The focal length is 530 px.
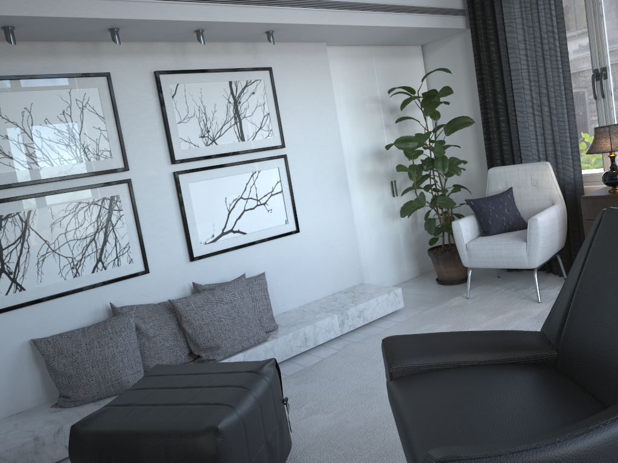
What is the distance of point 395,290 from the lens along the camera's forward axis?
140 inches

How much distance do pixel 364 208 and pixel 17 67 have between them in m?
2.46

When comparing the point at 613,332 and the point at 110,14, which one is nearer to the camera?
the point at 613,332

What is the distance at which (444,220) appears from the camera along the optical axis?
4.26m

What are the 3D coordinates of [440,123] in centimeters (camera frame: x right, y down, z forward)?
(112, -74, 453)

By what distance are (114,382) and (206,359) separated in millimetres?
449

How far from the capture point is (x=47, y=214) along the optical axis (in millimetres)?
2610

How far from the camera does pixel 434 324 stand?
10.5 feet

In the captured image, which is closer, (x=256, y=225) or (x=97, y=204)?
(x=97, y=204)

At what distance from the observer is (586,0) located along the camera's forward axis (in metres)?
3.46

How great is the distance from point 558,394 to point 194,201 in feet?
7.13

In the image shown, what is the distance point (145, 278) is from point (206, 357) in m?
0.56

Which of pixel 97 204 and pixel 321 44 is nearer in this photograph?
pixel 97 204

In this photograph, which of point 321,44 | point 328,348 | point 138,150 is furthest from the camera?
point 321,44

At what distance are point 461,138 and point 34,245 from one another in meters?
3.25

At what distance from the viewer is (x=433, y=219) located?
3918 mm

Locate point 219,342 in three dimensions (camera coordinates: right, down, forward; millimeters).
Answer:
(-465, 685, 2772)

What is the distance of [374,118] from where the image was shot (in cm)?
416

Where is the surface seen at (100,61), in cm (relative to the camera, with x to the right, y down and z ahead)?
(-109, -78, 280)

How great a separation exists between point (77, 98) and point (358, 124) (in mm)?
2053

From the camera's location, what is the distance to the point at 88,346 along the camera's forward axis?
254 centimetres

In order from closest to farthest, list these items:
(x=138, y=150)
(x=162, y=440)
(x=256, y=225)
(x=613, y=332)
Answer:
(x=613, y=332), (x=162, y=440), (x=138, y=150), (x=256, y=225)

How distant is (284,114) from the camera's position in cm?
351
